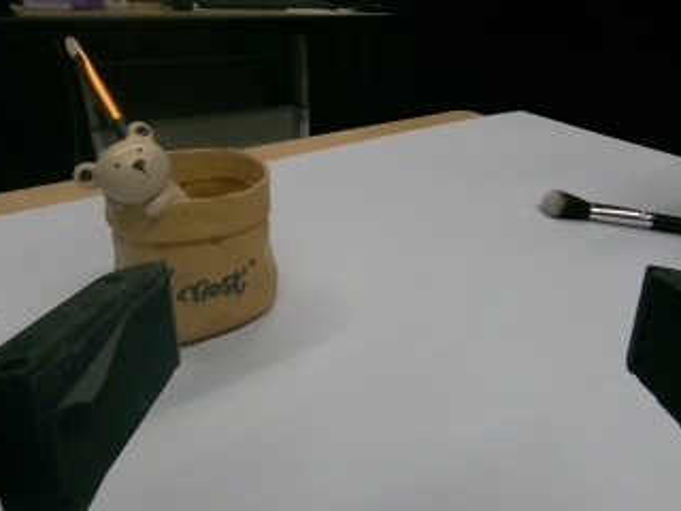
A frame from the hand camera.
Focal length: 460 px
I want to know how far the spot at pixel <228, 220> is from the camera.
21.1 cm
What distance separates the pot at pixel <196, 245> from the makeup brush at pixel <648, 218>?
33.0 cm
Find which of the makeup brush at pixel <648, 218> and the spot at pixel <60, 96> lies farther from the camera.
the spot at pixel <60, 96>
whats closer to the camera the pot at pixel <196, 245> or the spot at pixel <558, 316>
the pot at pixel <196, 245>
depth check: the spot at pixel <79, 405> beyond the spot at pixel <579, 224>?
no
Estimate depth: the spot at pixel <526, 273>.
29.5 cm
